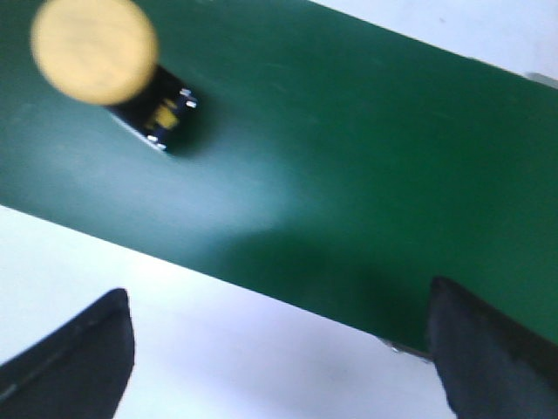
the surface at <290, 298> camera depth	210 millimeters
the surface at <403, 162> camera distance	219 millimeters
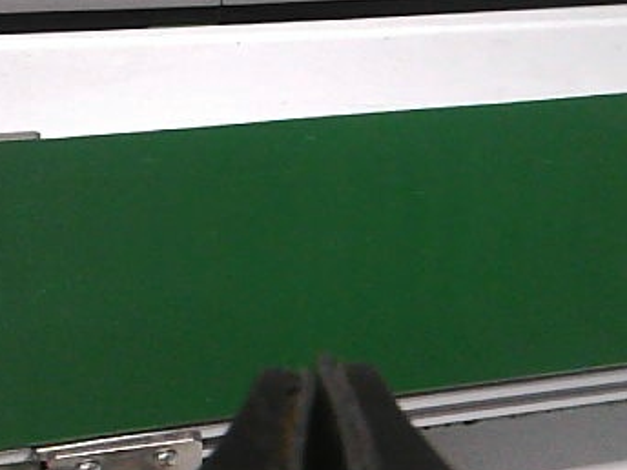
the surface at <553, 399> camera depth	328 millimeters
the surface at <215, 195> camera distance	371 millimeters
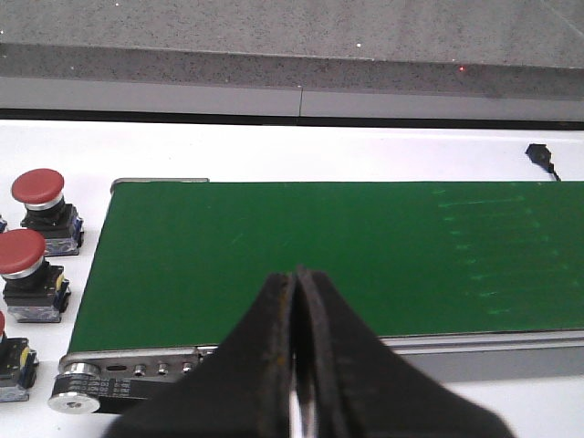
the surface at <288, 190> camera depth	383 millimeters
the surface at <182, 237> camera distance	337 millimeters
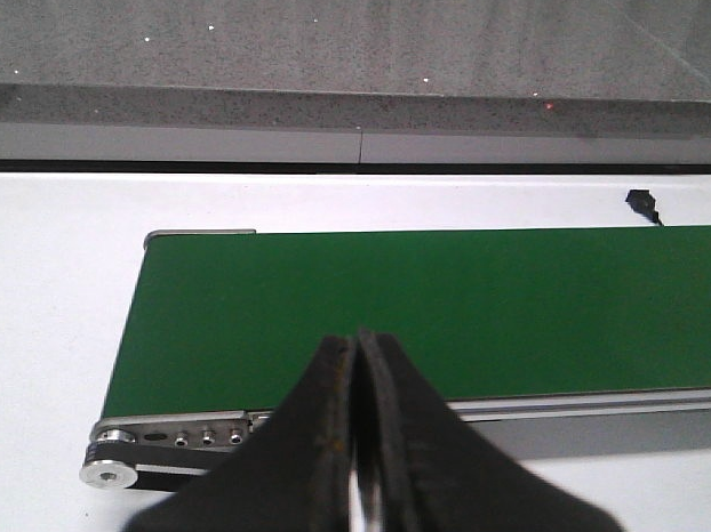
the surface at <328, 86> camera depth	543 millimeters
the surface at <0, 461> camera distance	351 millimeters
